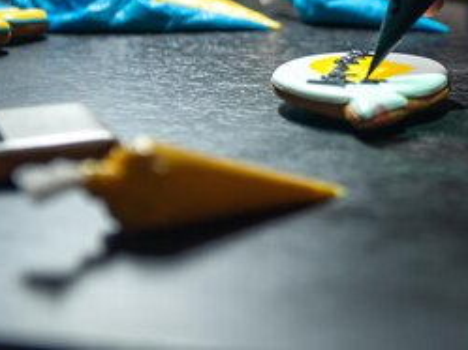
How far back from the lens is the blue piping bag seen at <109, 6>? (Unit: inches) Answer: About 47.3 inches from the camera.
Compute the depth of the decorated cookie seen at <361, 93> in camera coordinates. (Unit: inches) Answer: That's 37.5 inches.
